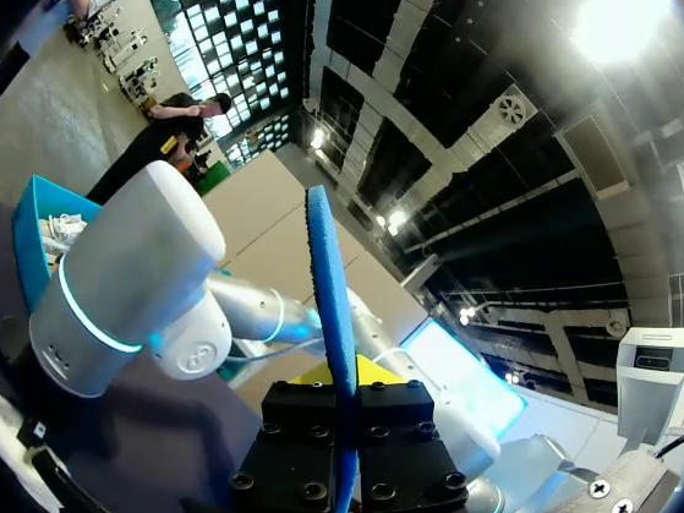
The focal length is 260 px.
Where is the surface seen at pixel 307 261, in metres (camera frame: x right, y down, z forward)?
(-0.298, 0.043, 2.237)

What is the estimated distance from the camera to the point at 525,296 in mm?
5180

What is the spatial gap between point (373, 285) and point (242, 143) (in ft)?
25.322

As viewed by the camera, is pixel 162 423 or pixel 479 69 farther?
pixel 479 69

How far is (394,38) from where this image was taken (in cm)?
340.8

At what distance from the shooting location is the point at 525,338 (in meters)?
5.810

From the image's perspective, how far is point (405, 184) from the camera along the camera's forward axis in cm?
646.7

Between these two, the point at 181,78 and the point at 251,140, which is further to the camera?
the point at 251,140

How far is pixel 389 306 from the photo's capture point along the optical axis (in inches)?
81.92

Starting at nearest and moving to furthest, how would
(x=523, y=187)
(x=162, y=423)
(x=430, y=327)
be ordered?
(x=162, y=423) → (x=430, y=327) → (x=523, y=187)

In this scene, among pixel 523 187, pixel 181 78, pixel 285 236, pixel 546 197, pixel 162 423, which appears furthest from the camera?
pixel 181 78

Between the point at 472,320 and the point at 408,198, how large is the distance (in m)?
4.502

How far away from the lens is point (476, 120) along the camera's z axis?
3493 mm

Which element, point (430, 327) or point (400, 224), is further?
point (400, 224)

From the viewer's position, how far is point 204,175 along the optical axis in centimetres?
564.8

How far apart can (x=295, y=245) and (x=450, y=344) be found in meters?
1.523

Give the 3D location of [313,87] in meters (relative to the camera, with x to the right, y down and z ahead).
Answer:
(-0.860, -4.900, 6.347)

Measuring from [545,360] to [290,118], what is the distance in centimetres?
1156.7

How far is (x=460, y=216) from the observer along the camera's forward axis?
5637 millimetres

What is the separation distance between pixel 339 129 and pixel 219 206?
18.908 ft

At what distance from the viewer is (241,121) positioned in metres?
7.196

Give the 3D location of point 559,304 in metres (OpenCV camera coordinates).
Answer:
(4.930, 1.090, 4.263)

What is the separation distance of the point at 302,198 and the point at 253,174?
1.977 feet
